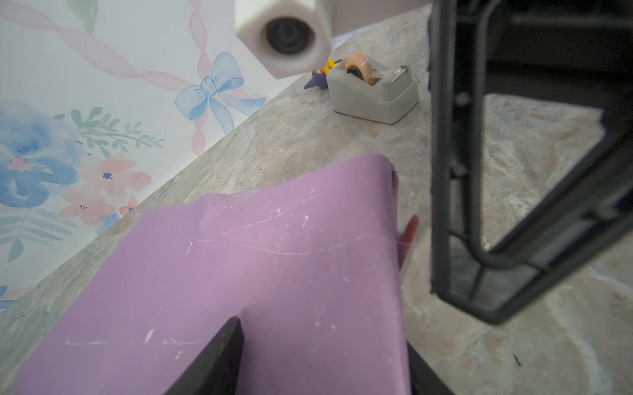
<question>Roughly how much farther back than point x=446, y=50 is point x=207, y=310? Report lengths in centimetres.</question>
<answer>6.3 centimetres.</answer>
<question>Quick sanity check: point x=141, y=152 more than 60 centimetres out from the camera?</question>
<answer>No.</answer>
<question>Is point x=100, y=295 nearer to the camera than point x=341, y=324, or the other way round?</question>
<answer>Point x=341, y=324.</answer>
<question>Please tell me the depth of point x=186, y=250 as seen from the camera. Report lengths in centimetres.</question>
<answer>14.5 centimetres.</answer>
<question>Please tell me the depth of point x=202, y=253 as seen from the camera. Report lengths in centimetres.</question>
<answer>13.7 centimetres.</answer>
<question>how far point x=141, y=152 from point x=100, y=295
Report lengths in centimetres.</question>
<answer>36.4 centimetres.</answer>
